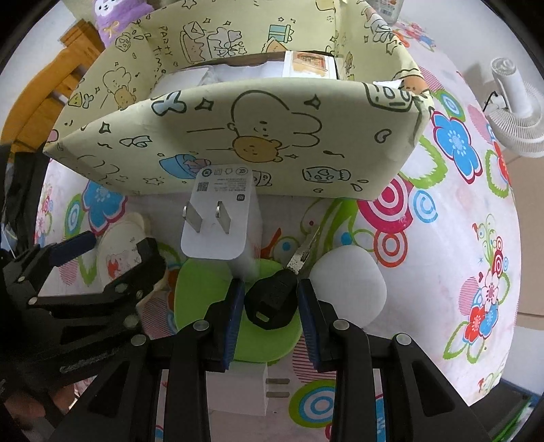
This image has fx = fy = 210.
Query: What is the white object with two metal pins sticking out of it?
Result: It is a power plug adapter.
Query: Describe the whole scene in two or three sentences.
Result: A black gripper reaches over a table covered with a colorful floral cloth, where several small items are lying close together. Among them are a white plug adapter with two metal pins, a green round object and some white round ones. Behind them is a pale yellow box printed with cartoon drawings.
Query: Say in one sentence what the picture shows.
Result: The picture shows a black gripper working among small household items on a flower-patterned tablecloth, next to a cartoon-print container.
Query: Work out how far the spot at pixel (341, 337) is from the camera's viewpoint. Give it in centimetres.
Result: It's 6.7 centimetres away.
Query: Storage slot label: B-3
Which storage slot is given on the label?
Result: Slot B-3
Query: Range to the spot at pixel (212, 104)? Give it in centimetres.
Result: It's about 5.1 centimetres away.
